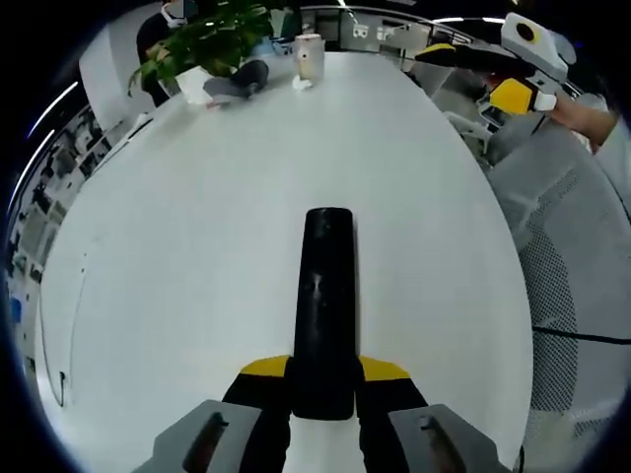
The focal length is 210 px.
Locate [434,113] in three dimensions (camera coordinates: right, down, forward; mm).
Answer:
(219, -288, 315)

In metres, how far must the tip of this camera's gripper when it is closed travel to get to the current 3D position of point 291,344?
0.027

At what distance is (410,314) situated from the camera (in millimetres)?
142

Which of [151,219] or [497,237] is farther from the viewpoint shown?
[151,219]

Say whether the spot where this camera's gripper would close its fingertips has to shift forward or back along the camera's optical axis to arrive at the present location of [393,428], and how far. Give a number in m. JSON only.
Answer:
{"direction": "back", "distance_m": 0.077}

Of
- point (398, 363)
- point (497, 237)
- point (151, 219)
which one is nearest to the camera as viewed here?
point (398, 363)

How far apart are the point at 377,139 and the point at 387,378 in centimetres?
27.4

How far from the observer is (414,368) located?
0.404 feet

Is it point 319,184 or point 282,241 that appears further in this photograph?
point 319,184

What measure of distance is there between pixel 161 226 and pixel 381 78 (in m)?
0.652

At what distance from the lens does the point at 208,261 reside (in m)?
0.165

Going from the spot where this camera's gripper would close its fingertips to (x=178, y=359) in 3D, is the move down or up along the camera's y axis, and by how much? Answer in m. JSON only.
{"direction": "down", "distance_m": 0.036}

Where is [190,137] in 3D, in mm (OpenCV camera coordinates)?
(-260, -222, 287)

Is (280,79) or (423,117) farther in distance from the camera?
(280,79)

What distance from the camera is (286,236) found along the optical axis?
175 mm

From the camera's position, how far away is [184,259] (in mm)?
166

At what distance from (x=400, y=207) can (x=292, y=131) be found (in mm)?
193

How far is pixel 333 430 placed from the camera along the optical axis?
0.104 metres

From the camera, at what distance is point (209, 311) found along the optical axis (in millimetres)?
144

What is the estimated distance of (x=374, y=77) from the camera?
43.8cm

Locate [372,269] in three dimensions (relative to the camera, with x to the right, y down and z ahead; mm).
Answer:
(35, 12, 160)

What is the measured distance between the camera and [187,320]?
0.457ft

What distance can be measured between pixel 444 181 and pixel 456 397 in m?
0.224

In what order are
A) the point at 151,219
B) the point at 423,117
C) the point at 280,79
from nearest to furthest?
the point at 151,219, the point at 423,117, the point at 280,79

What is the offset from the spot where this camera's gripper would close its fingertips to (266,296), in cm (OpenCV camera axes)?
(-4.3, -1.9, 2.6)

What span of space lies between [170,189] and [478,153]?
2469 millimetres

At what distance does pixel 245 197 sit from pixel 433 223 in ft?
0.624
